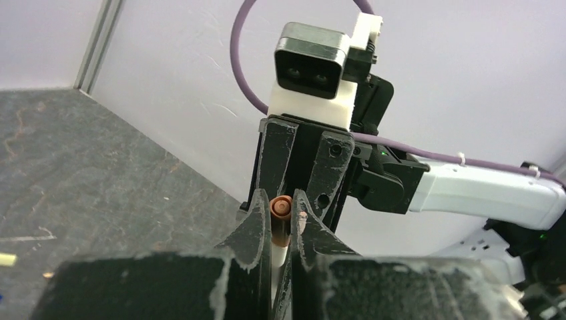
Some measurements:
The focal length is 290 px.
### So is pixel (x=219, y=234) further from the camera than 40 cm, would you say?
Yes.

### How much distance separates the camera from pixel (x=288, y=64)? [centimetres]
17.3

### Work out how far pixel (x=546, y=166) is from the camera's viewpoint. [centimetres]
58.4

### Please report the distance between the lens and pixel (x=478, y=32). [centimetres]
54.7

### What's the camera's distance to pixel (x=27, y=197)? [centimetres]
40.1

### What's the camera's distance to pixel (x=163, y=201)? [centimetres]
55.1

